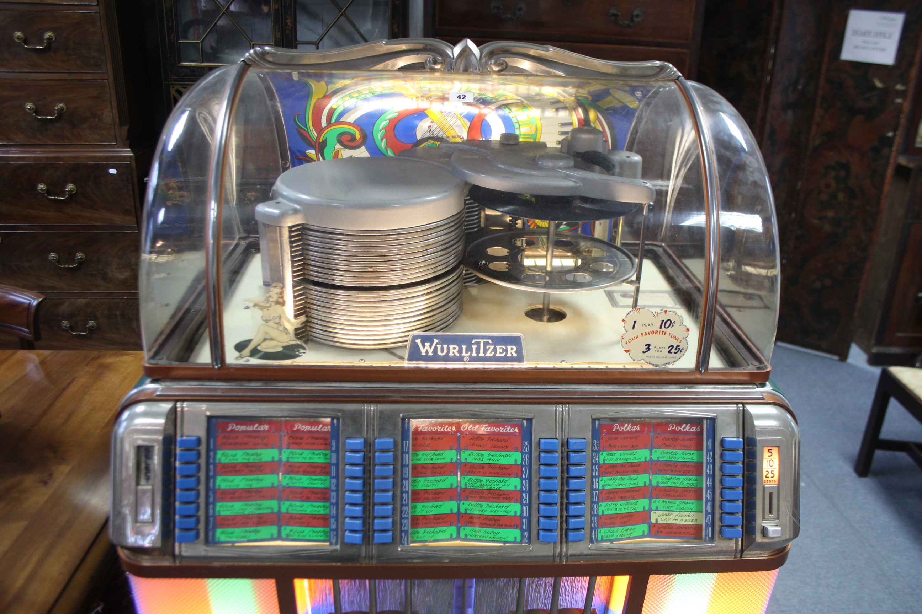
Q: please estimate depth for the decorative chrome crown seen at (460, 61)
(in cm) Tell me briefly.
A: 128.3 cm from the camera.
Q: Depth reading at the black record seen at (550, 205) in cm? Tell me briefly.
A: Approximately 119.2 cm.
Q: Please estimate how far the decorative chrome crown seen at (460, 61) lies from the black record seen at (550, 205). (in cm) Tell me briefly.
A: 26.3 cm
